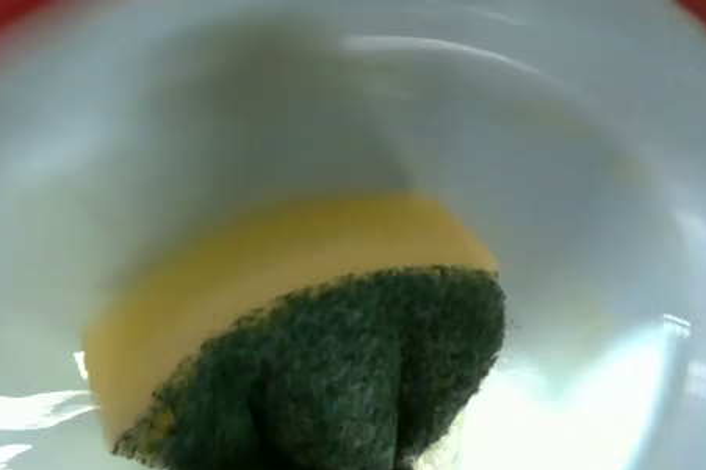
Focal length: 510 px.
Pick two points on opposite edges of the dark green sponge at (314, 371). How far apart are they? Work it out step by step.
True size ≈ 3.6 cm
Opposite edges: (245, 315), (417, 454)
Size in the image = √((417 - 245)² + (454 - 315)²) = 221 px
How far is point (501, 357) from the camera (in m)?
0.107
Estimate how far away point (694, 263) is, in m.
0.116
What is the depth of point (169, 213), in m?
0.077
